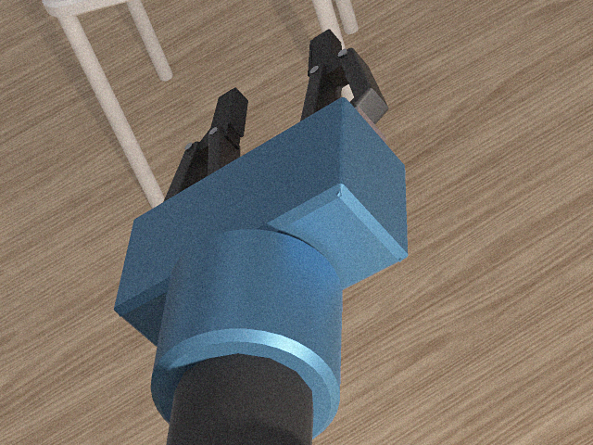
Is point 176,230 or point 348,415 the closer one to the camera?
point 176,230

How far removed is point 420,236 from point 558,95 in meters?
0.374

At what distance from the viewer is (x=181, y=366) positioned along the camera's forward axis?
1.325 feet

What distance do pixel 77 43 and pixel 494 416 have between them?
2.760 ft

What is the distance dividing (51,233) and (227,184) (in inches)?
68.35

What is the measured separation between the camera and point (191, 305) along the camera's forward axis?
1.350 ft

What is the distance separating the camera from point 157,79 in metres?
2.405

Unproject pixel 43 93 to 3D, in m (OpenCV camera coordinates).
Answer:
(-0.520, -0.265, 2.478)

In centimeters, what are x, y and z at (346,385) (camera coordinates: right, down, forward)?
(7.2, 23.6, 175.1)

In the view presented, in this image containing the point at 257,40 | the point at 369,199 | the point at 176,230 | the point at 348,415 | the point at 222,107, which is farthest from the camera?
the point at 257,40

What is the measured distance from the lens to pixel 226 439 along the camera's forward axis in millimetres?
371

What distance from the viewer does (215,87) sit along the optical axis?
7.657 ft

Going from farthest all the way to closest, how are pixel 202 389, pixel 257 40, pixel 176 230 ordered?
pixel 257 40 → pixel 176 230 → pixel 202 389

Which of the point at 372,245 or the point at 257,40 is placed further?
the point at 257,40

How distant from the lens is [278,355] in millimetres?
398

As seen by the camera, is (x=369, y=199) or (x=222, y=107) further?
(x=222, y=107)

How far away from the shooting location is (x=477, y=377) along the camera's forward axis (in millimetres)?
1698

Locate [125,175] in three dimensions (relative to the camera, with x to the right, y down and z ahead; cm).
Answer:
(-31.5, -8.6, 222.0)

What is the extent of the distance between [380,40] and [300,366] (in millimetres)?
1944

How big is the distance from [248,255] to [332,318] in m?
0.037

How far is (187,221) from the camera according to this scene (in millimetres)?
478

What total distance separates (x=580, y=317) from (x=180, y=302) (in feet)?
4.538

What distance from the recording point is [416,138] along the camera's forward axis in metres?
2.078
